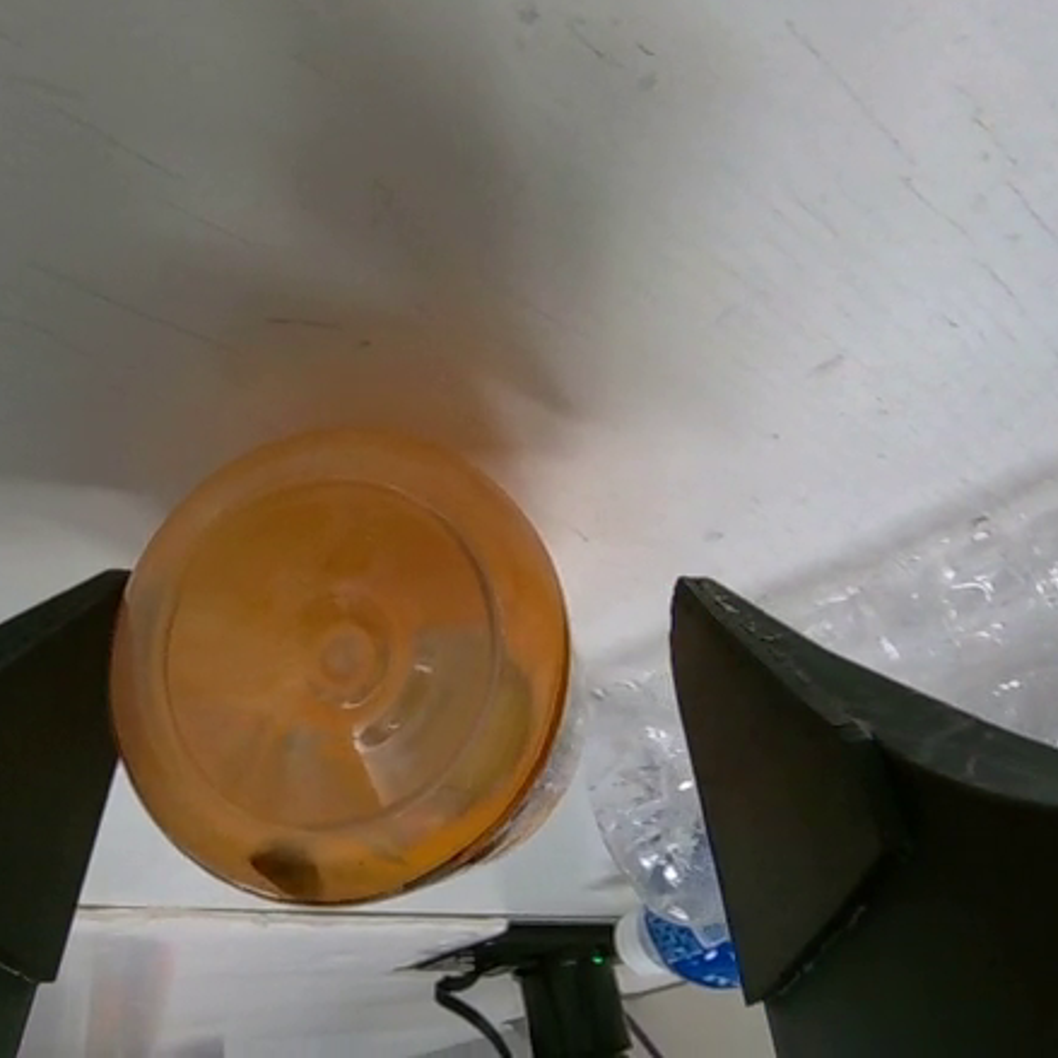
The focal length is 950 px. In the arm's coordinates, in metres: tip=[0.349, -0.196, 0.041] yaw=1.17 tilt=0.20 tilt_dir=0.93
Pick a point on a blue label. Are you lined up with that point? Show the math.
Blue label: at (700, 962)
Spot straight below the gripper: (403, 595)
Offset right in the image ≈ 0.116 m
Offset up in the image ≈ -0.321 m
Image right, in the arm's axes = (cos(yaw), sin(yaw)) = (cos(1.17), sin(1.17)) = (0.390, 0.921)
Image up, in the arm's axes = (-sin(yaw), cos(yaw)) = (-0.921, 0.390)
Move = offset right × image right + offset up × image up = 0.116 × (0.390, 0.921) + (-0.321) × (-0.921, 0.390) = (0.341, -0.018) m
New position = tip + move = (0.349, -0.196) + (0.341, -0.018) = (0.690, -0.214) m
Distance to move = √(0.341² + (-0.018)²) = 0.341 m
Lined up (within 0.02 m)? 0.341 ≥ 0.02, so no
